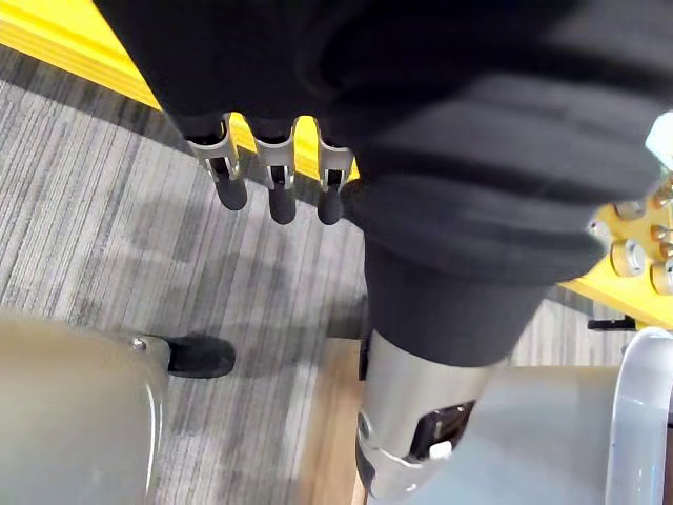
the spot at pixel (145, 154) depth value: 54 cm
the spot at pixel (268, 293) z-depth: 60 cm
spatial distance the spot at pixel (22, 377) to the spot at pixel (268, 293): 45 cm
